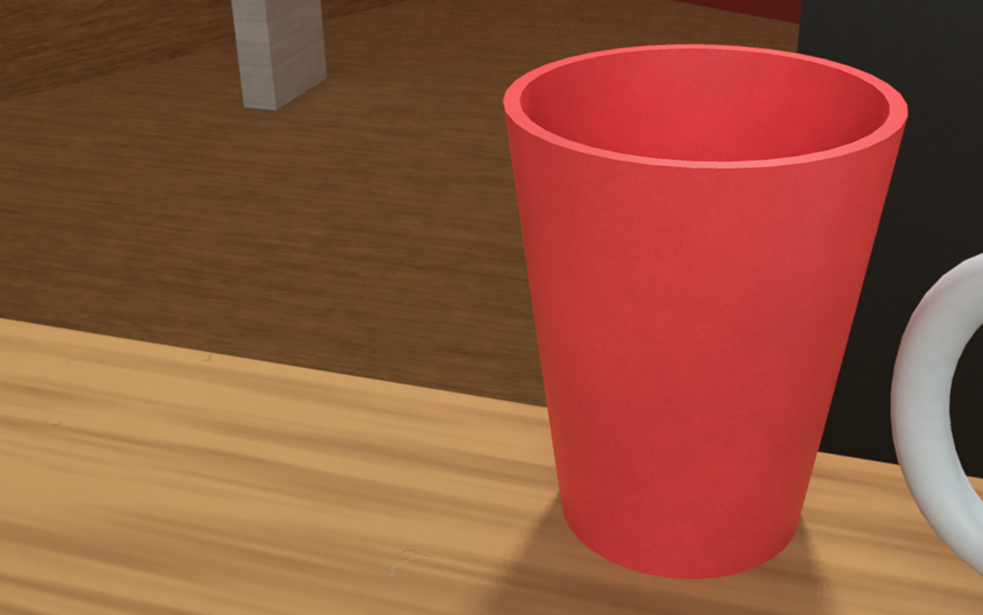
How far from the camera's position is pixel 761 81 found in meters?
0.259

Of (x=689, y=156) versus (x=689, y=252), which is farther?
(x=689, y=156)

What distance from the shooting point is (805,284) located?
215mm

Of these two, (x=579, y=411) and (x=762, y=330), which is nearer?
(x=762, y=330)

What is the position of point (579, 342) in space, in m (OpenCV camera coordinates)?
(0.016, 0.006, 0.231)

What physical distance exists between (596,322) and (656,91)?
0.065m

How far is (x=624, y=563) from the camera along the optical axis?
0.832ft

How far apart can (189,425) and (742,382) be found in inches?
5.76

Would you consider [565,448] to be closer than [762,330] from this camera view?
No

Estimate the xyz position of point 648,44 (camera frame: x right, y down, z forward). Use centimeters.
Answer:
(46.7, -78.2, 370.4)

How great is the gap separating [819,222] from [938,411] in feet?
0.131

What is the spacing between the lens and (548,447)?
0.294 metres

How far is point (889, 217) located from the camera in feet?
4.731

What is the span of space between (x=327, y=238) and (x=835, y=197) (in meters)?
2.311

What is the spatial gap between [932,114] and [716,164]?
1273 mm

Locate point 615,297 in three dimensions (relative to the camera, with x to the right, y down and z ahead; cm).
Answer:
(2.2, -0.2, 21.9)

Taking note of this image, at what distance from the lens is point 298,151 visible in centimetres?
293.9

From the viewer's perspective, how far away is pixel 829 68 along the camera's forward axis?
0.248 metres

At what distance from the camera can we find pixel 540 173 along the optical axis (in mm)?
218

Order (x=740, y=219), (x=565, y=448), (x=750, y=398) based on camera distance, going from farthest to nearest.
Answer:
1. (x=565, y=448)
2. (x=750, y=398)
3. (x=740, y=219)

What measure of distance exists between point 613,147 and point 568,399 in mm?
58

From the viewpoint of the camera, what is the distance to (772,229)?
0.206 meters

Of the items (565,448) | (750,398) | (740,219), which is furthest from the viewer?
(565,448)
